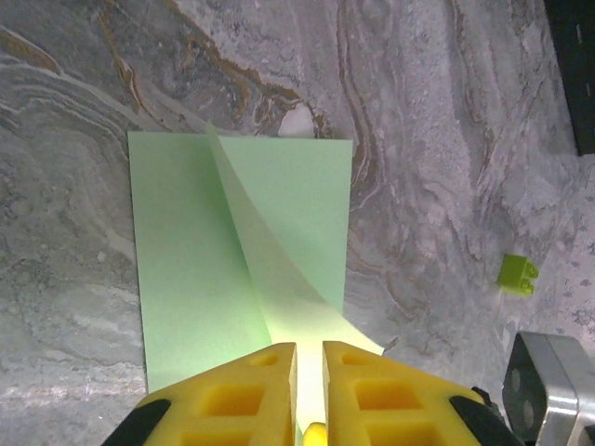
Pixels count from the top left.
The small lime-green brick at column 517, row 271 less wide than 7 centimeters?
Yes

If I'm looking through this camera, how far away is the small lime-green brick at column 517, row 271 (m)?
About 0.337 meters

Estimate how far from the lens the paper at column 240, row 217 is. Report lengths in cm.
About 13.3 centimeters

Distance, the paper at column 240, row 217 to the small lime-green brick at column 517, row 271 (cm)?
About 30.6 centimeters

